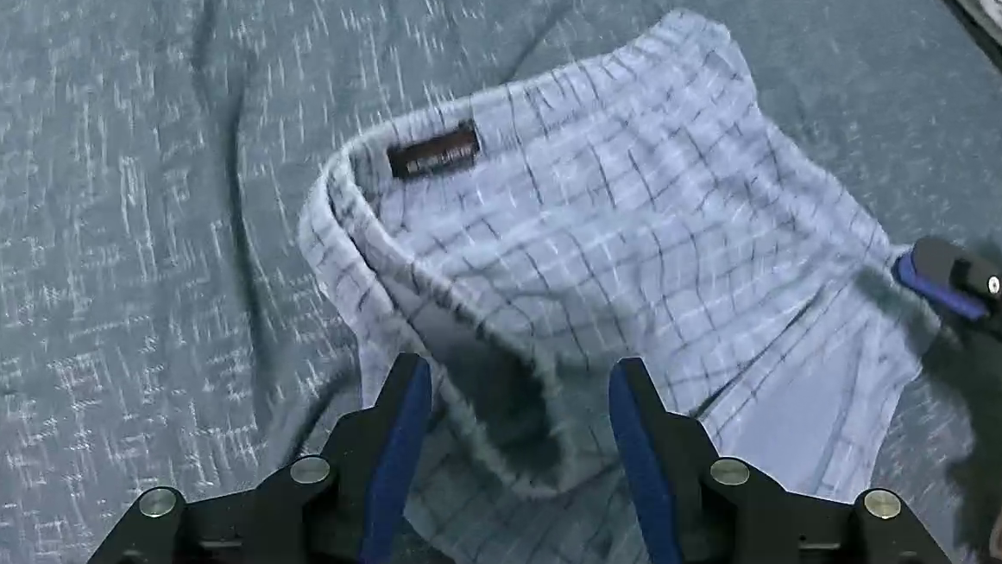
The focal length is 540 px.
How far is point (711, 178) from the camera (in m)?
0.210
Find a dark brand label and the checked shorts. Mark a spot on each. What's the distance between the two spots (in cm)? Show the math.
Dark brand label: at (431, 158), depth ≈ 17.9 cm
Checked shorts: at (602, 261), depth ≈ 17.6 cm
Gap in the image plane ≈ 6.7 cm
Depth gap = 17.9 − 17.6 = 0.3 cm
Distance = √(gap in the image plane² + depth gap²) = √(6.7² + 0.3²) = 6.7 cm
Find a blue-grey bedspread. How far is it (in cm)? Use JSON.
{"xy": [128, 88], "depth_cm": 17.4}
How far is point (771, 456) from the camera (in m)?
0.173
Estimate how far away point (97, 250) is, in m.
0.150
